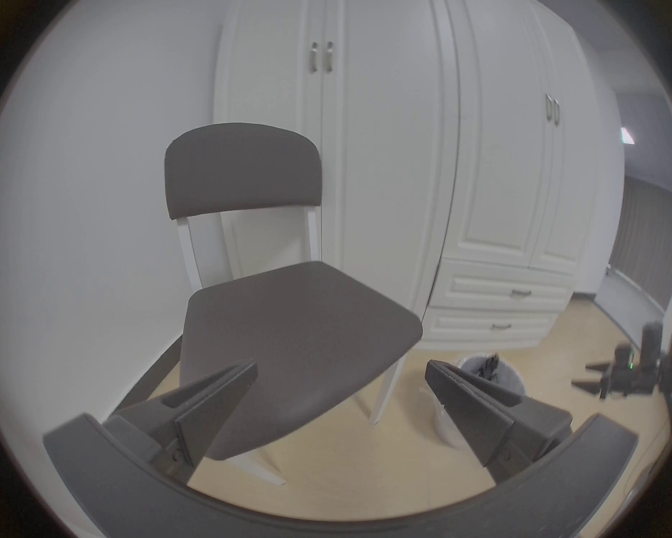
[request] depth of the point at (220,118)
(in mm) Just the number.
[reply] 472
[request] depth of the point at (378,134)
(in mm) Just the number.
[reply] 448
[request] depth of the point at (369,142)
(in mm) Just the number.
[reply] 463
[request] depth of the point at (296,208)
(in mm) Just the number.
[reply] 576
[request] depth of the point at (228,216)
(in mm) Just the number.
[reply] 624
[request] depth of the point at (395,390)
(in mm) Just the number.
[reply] 592
